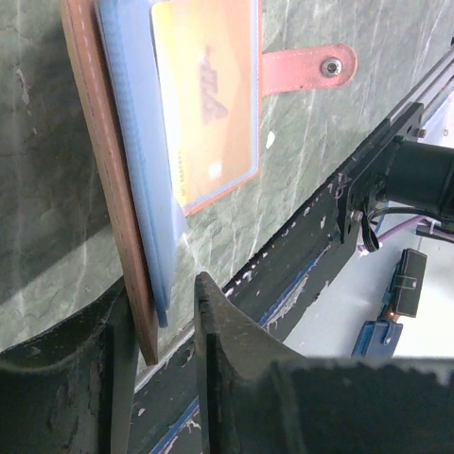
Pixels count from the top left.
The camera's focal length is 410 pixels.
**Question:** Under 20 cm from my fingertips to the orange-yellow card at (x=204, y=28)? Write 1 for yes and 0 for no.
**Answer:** 1

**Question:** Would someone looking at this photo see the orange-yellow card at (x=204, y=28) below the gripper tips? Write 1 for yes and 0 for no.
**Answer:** 0

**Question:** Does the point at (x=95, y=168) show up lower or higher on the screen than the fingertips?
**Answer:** higher

